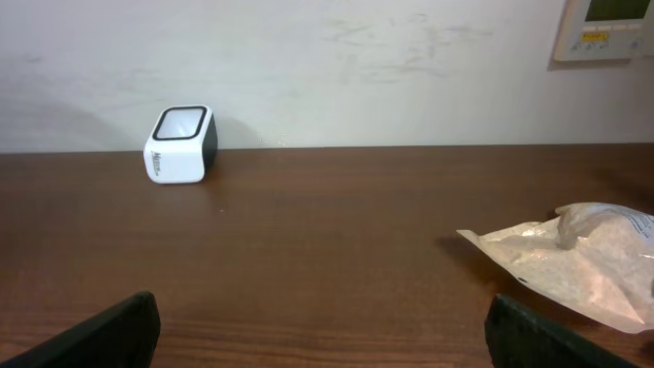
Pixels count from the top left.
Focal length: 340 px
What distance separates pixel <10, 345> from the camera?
Roughly 28.5 cm.

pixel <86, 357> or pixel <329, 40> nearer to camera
pixel <86, 357>

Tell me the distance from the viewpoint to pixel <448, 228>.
I'd say 41.0 cm.

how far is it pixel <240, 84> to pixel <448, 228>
The distance is about 41.2 cm.

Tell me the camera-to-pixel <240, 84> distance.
Pixel <240, 84> sits about 59.1 cm away.

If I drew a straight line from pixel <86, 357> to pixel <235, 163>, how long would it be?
It's about 53.4 cm.

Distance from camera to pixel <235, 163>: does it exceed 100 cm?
nope

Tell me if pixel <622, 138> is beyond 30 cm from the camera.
yep

